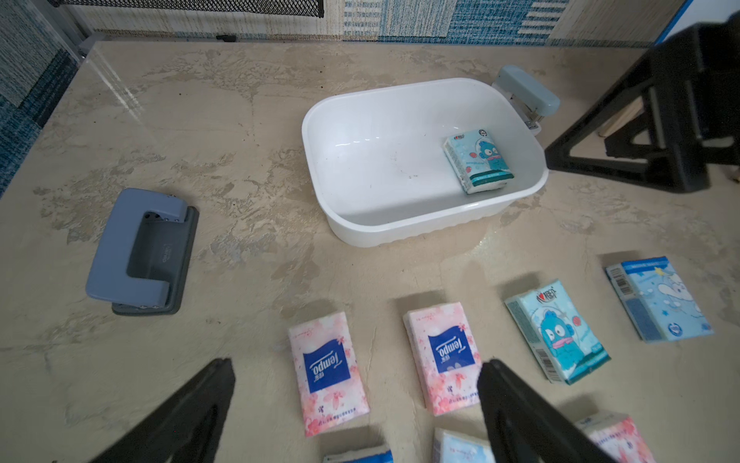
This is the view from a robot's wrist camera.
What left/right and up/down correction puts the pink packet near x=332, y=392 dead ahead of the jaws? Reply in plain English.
Slide 0.7 in to the left and 4.1 in down.
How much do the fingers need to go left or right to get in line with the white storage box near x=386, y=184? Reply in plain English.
Approximately 1.4 in to the right.
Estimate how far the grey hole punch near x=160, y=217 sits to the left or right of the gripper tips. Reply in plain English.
Roughly 7.7 in to the left for the grey hole punch near x=160, y=217.
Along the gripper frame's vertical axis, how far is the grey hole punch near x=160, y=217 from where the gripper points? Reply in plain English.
The up/down offset of the grey hole punch near x=160, y=217 from the tool axis, in the tool frame, is 0.9 in down.
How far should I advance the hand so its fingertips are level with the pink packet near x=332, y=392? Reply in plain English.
It's 2.3 in.
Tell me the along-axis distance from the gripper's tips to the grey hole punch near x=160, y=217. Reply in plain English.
About 6.7 in along the axis.
